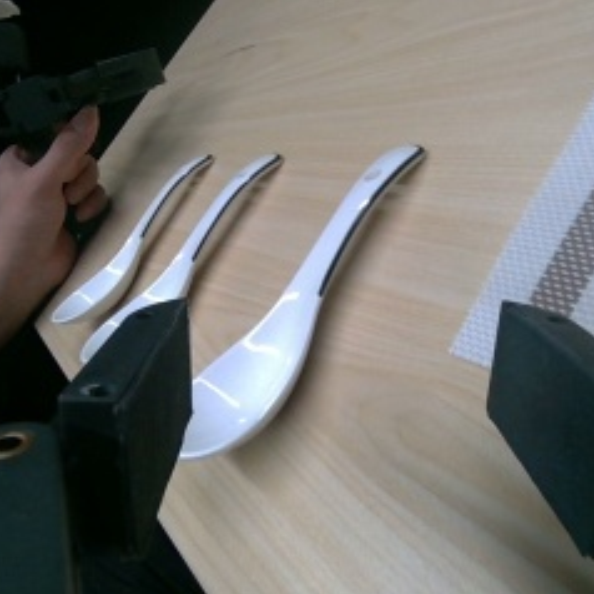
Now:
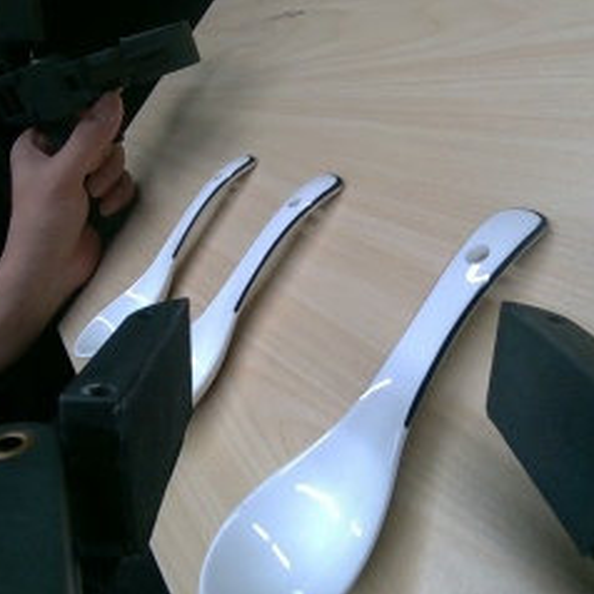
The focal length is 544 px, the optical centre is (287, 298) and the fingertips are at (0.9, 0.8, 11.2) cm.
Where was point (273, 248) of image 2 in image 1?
[222, 212]
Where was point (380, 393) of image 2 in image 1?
[300, 288]
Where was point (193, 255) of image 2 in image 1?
[159, 238]
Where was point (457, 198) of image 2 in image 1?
[365, 151]
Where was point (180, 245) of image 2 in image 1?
[148, 228]
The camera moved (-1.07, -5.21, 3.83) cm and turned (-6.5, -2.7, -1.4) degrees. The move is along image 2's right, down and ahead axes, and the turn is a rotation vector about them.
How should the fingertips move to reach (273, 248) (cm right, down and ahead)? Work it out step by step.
Match in image 1: (222, 212)
Lens distortion: small
With the camera's turn undone = (222, 212) rotated by (6.5, 2.7, 1.4) degrees = (250, 147)
Shift in y = 147 - 248 = -101 px
Pixels from centre = 147 - 298 = -151 px
Depth = (focal length * move down - pixels from centre * move ahead) / shift = (544 * (-5.21) - (-151) * 3.83) / (-101) = (-2834.24 - (-578.33)) / (-101) = -2255.91 / (-101) = 22.3 cm
Right of the camera = (x - centre x) * depth / focal length = (273 - 287) * 22.3 / 544 = -0.6 cm
Down from the camera = (y - centre y) * depth / focal length = (248 - 298) * 22.3 / 544 = -2.0 cm
From the fingertips = (right, down, depth) - fingertips = (-0.6, -2.0, 22.3) - (0.9, 0.8, 11.2) = (-1.5, -2.8, 11.1) cm
Would closing now pinch that exact spot? no
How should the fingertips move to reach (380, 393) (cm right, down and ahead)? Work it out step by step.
Match in image 1: (300, 288)
Lens distortion: small
With the camera's turn undone = (300, 288) rotated by (6.5, 2.7, 1.4) degrees = (327, 226)
Shift in y = 226 - 393 = -167 px
Pixels from centre = 226 - 298 = -72 px
Depth = (focal length * move down - pixels from centre * move ahead) / shift = (544 * (-5.21) - (-72) * 3.83) / (-167) = (-2834.24 - (-275.76)) / (-167) = -2558.48 / (-167) = 15.3 cm
Right of the camera = (x - centre x) * depth / focal length = (380 - 287) * 15.3 / 544 = 2.6 cm
Down from the camera = (y - centre y) * depth / focal length = (393 - 298) * 15.3 / 544 = 2.7 cm
From the fingertips = (right, down, depth) - fingertips = (2.6, 2.7, 15.3) - (0.9, 0.8, 11.2) = (1.7, 1.9, 4.1) cm
Would closing now pinch that exact spot? no
